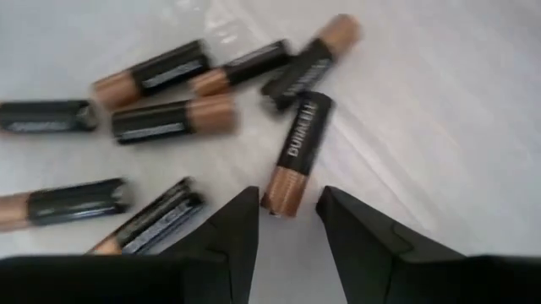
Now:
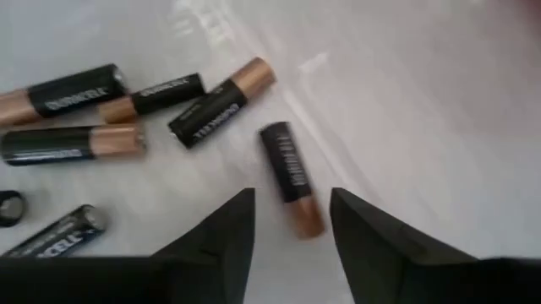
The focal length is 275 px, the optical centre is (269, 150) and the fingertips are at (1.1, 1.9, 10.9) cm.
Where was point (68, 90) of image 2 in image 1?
[163, 67]
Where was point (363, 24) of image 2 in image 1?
out of view
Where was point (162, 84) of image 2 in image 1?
[251, 53]
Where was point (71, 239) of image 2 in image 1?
[182, 207]
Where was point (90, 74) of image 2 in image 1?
[182, 50]
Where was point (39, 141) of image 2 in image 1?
[144, 118]
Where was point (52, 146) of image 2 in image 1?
[156, 122]
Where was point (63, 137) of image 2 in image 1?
[165, 111]
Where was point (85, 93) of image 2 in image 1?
[180, 67]
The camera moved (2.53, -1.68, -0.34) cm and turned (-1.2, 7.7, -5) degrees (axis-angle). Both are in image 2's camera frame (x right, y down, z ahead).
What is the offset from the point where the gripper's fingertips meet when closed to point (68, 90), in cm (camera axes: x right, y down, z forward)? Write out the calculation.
Match in image 1: (163, 67)
Lens distortion: small
Corrected for the turn = (163, 67) rotated by (1.2, -7.7, 5) degrees = (126, 44)
Disparity in x = 126 - 68 = 58 px
Pixels from centre = 126 - 269 = -143 px
Depth = (focal length * move right - pixels from centre * move ahead) / disparity = (275 * 2.53 - (-143) * (-0.34)) / 58 = (695.75 - 48.62) / 58 = 647.13 / 58 = 11.2 cm
Right of the camera = (x - centre x) * depth / focal length = (68 - 269) * 11.2 / 275 = -8.2 cm
Down from the camera = (y - centre y) * depth / focal length = (90 - 150) * 11.2 / 275 = -2.4 cm
From the fingertips = (right, down, depth) - fingertips = (-8.2, -2.4, 11.2) - (1.1, 1.9, 10.9) = (-9.3, -4.3, 0.3) cm
Is that point where the fingertips would close? no
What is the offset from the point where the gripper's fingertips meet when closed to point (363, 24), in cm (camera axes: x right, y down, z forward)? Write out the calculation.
Match in image 1: out of view, so can't triangulate
Depth: about 13.7 cm
Right of the camera = (x - centre x) * depth / focal length = (363 - 269) * 13.7 / 275 = 4.7 cm
Down from the camera = (y - centre y) * depth / focal length = (24 - 150) * 13.7 / 275 = -6.3 cm
From the fingertips = (right, down, depth) - fingertips = (4.7, -6.3, 13.7) - (1.1, 1.9, 10.9) = (3.6, -8.2, 2.8) cm
Is that point where the fingertips would close? no
